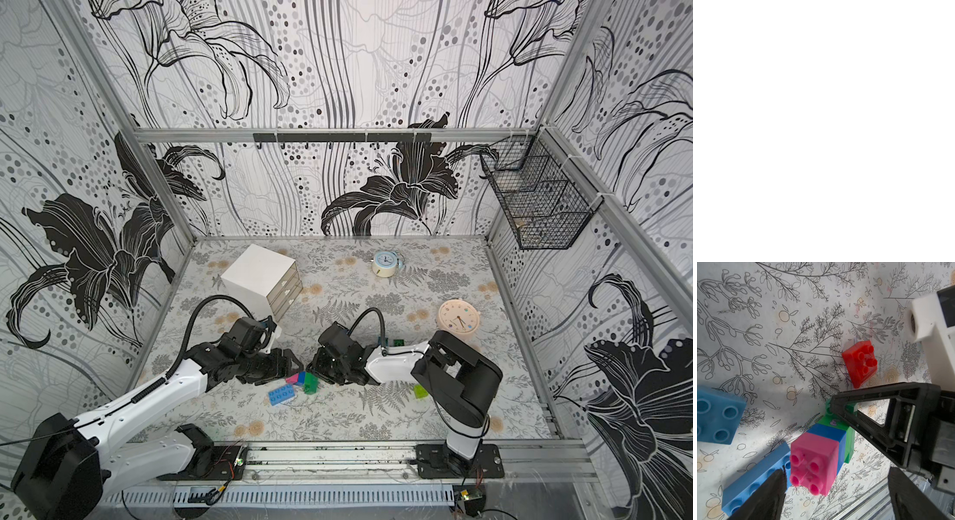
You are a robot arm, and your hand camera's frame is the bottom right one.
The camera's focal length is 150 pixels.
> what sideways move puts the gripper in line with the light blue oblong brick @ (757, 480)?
2.6in to the left.
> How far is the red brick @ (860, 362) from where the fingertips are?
About 4.5in.
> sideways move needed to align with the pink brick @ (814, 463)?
0.6in to the left.
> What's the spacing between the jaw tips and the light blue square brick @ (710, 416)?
About 3.6in.
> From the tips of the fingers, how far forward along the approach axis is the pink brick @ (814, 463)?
About 0.3in.
